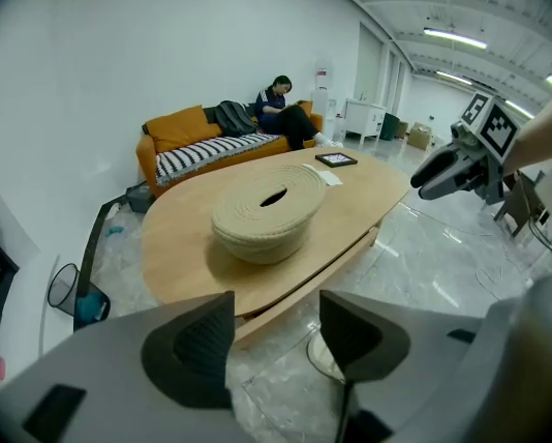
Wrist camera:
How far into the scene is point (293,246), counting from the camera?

10.1 inches

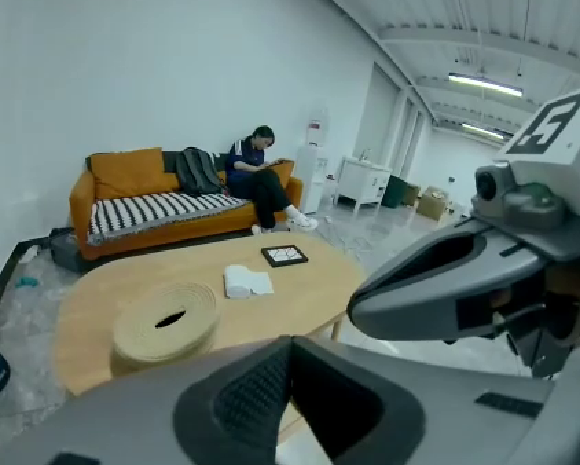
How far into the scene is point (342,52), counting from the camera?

86.5 inches

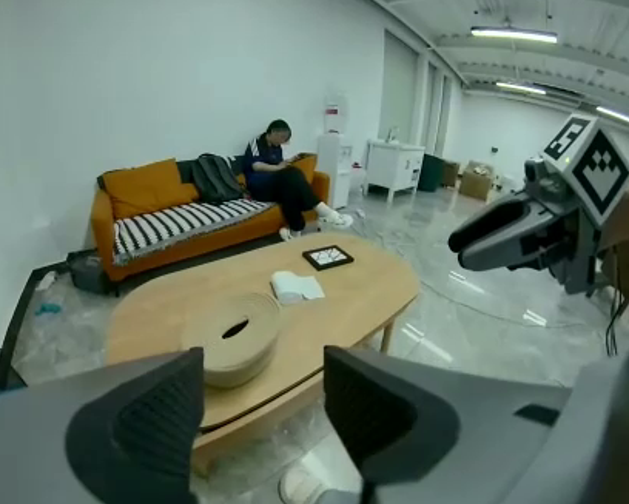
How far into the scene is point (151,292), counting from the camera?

21.9 inches

